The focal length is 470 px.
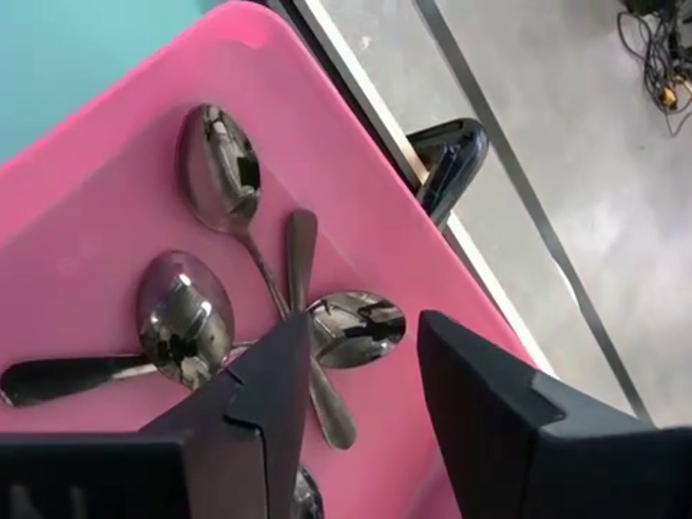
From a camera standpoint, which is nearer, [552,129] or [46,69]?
[46,69]

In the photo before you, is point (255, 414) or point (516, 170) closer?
point (255, 414)

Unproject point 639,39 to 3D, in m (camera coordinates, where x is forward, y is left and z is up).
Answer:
(2.110, -1.296, 0.973)

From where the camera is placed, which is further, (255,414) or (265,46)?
(265,46)

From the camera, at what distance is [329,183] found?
21.4 cm

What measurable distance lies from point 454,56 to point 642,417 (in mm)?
1683

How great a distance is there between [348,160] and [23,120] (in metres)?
0.13

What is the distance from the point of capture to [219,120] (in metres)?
0.19

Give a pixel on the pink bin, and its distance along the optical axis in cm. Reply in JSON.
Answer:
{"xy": [59, 202], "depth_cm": 17.8}

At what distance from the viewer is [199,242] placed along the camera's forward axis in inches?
8.14

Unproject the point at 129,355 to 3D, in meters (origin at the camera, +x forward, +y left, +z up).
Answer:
(0.187, 0.088, -0.039)

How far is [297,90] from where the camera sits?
0.18m

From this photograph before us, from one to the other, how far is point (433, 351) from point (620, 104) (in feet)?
7.64

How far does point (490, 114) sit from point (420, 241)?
1.51 meters

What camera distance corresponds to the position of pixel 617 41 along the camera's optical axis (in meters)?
2.02

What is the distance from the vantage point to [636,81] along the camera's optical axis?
2086 mm

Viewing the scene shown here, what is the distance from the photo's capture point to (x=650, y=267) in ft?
6.90

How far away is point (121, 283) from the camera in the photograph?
18.9 cm
